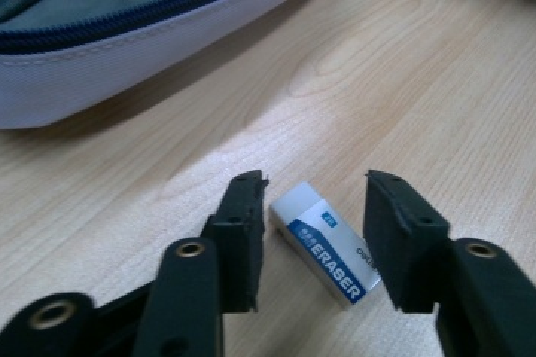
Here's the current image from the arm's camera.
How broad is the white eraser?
1.8 cm
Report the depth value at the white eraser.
11.0 cm
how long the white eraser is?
4.2 cm
